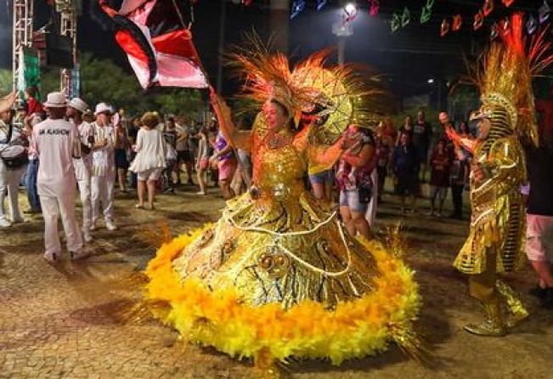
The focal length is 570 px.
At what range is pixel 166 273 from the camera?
4.83 metres

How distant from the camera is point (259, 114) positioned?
487cm

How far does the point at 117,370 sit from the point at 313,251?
1699 millimetres

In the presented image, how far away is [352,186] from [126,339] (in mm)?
3175

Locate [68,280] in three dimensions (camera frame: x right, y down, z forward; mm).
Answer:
(-2183, 958, 6008)

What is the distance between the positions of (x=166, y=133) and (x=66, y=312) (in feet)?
29.7

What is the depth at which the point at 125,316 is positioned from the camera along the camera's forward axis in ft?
15.9

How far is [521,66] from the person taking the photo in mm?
4520

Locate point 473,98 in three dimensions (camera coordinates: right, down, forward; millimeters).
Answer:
(5926, -2720, 17219)

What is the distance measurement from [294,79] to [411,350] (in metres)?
2.39

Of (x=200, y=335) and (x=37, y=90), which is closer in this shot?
(x=200, y=335)

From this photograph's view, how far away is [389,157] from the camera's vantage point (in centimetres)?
1202

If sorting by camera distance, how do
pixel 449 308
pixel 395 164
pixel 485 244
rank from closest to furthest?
pixel 485 244, pixel 449 308, pixel 395 164

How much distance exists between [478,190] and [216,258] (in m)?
2.17

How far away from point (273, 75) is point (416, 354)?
244 cm

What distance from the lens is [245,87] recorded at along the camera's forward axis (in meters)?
4.95

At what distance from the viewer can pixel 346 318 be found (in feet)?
13.4

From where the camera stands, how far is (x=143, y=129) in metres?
9.98

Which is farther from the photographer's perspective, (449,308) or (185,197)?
(185,197)

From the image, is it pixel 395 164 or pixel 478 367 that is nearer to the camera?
pixel 478 367

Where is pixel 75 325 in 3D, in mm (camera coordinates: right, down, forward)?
(-1677, 1128, 4770)

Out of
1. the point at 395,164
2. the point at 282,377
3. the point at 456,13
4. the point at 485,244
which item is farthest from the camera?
the point at 456,13

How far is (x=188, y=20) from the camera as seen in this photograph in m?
6.45
